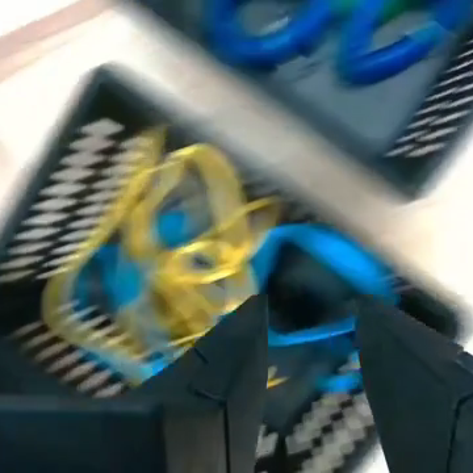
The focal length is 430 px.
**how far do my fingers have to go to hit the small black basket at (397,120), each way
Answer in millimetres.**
right 44mm, up 42mm, forward 96mm

